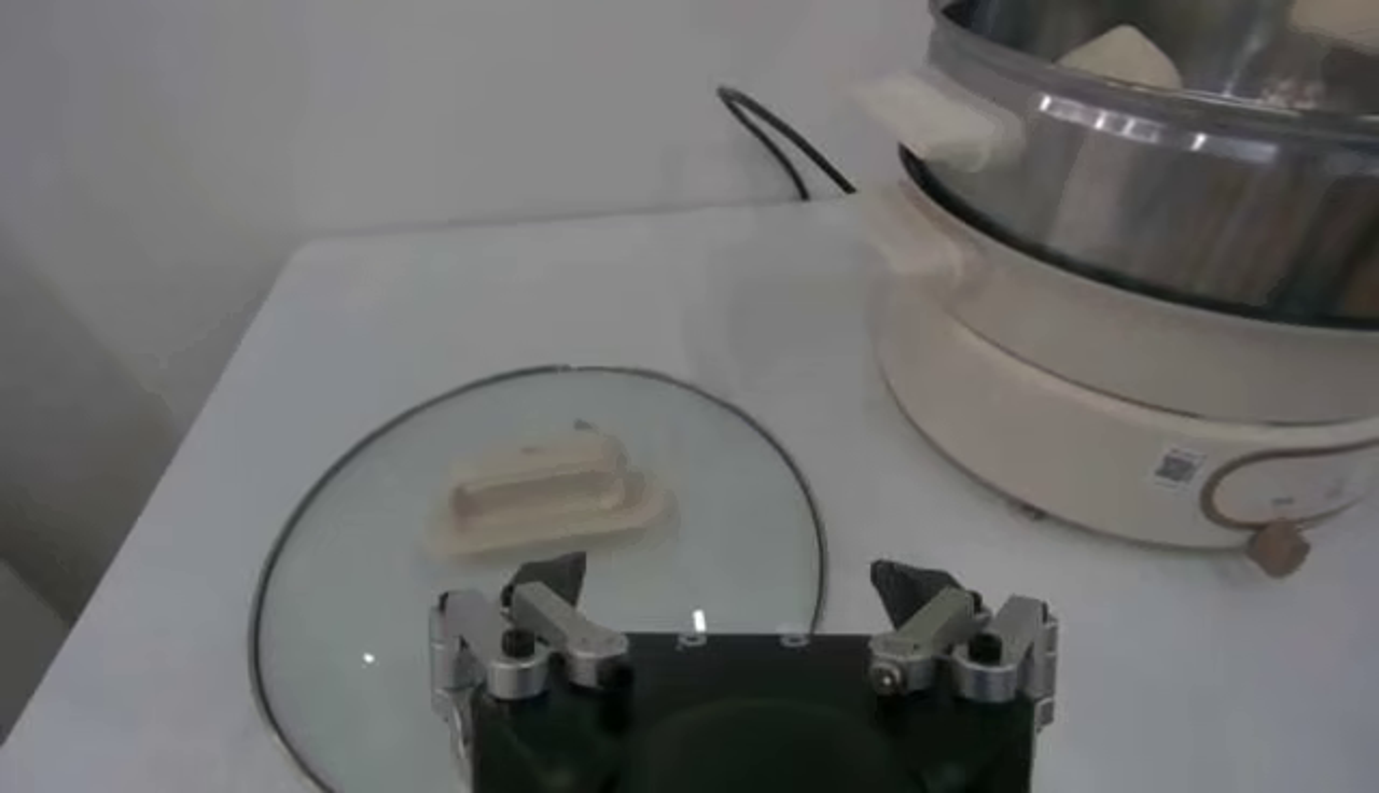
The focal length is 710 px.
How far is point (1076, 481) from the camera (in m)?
0.366
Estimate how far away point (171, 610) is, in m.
0.350
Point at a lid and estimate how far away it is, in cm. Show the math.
Pixel: (720, 572)
Opposite edges: (253, 678), (779, 444)
Apparent size = sqrt((779 - 253)**2 + (678 - 444)**2) = 576 px
True size ~ 29.3 cm
Distance = focal length * true size / apparent size = 710 * 29.3 / 576 = 36.1 cm
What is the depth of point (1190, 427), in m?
0.325
